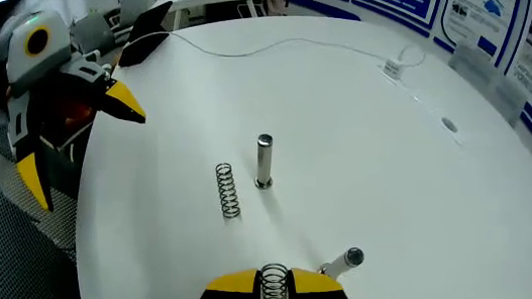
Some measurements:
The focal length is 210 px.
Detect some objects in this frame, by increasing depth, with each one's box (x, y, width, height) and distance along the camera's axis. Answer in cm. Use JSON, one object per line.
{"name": "silver metal pin", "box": [318, 247, 46, 33], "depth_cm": 10.7}
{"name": "silver metal pin", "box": [255, 134, 18, 55], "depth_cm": 19.2}

